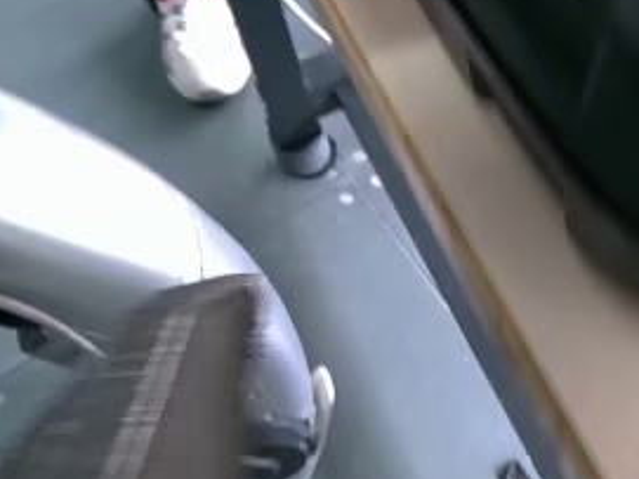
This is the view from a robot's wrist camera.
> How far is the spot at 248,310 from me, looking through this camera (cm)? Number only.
11.3
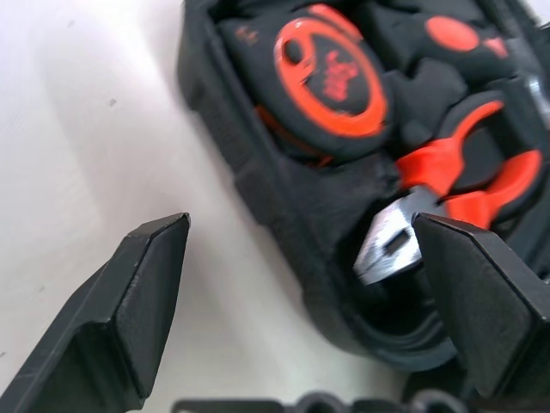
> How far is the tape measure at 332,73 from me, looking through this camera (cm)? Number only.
11.5
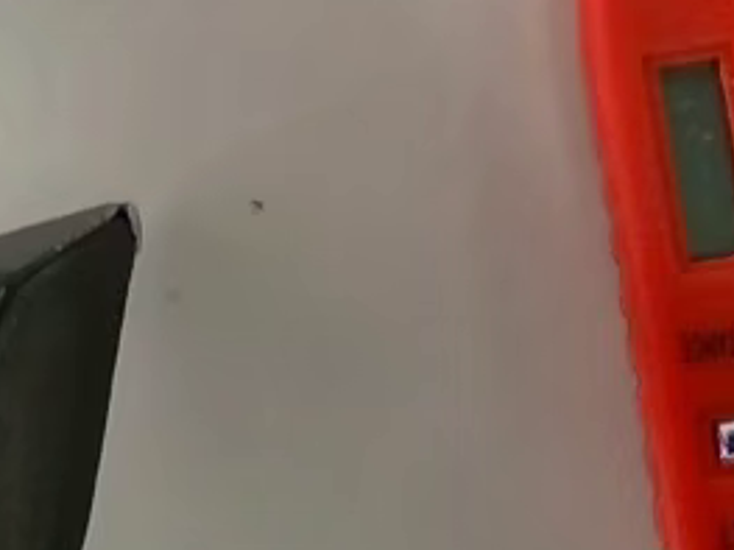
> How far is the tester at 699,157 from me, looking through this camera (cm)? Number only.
9.3
